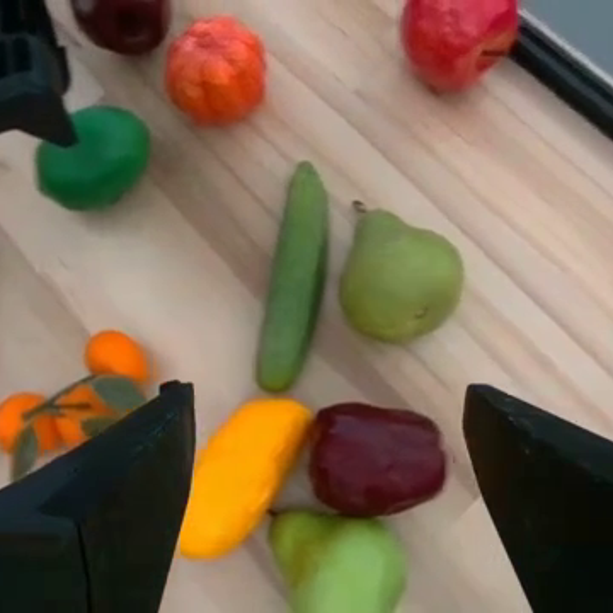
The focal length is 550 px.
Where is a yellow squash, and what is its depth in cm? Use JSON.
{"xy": [246, 460], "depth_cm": 33.2}
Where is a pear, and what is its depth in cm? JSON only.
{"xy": [401, 283], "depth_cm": 33.0}
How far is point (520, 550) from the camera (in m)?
0.087
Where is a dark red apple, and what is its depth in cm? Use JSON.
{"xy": [378, 467], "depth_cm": 31.5}
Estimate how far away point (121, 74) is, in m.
0.459
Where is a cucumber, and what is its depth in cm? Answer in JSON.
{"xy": [298, 269], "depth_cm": 37.3}
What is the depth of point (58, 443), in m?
0.374
